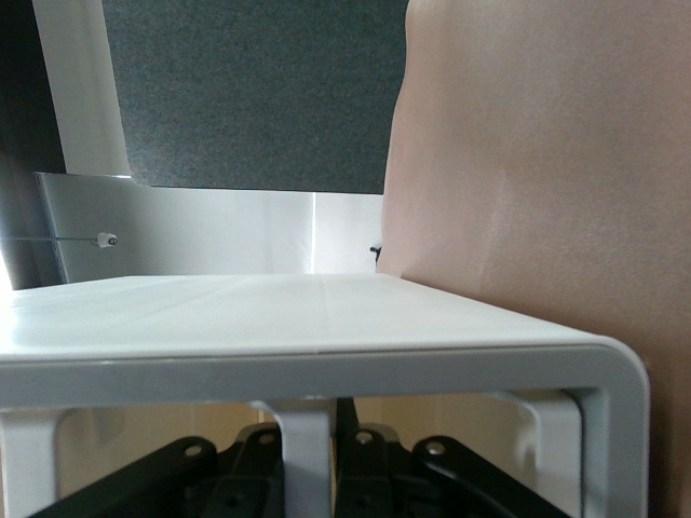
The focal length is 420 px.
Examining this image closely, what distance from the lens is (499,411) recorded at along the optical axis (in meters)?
0.133

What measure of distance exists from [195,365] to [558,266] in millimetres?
133

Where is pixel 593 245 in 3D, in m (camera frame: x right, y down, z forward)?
(0.082, -0.006, 0.139)

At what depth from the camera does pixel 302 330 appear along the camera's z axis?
0.384 ft

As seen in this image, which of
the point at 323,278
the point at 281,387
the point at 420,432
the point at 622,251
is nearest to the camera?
the point at 281,387

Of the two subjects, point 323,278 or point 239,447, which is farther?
point 323,278

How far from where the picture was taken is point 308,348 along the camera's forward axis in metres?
0.097

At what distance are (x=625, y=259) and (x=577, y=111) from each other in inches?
2.32

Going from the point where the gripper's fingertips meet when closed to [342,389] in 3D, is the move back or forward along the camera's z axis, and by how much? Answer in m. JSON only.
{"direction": "back", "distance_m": 0.067}

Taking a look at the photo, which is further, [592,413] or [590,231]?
[590,231]

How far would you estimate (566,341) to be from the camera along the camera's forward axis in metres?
0.102

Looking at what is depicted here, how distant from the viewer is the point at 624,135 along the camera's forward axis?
0.415ft

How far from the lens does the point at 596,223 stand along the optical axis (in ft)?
0.454

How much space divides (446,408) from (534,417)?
0.274 feet

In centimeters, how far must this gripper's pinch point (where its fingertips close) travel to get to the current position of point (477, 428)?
6.0

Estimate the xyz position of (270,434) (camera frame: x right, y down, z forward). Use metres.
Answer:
(-0.022, 0.049, 0.119)

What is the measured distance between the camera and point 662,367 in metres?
0.111

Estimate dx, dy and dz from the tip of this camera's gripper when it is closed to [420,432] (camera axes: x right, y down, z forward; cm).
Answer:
(4.5, 1.9, 3.6)

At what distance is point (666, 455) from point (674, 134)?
8.5 cm

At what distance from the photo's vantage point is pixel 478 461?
10.7cm

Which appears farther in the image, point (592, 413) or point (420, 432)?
point (420, 432)

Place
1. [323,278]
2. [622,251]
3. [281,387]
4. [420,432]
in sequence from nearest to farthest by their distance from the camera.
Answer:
1. [281,387]
2. [622,251]
3. [420,432]
4. [323,278]

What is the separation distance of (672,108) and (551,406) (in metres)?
0.085

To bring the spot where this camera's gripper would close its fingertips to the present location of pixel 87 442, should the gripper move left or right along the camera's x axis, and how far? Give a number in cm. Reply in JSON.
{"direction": "left", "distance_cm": 6.0}

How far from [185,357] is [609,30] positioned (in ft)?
0.525

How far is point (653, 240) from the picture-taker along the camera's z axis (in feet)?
0.376

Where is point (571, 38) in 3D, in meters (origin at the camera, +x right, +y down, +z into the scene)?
(0.082, -0.083, 0.153)
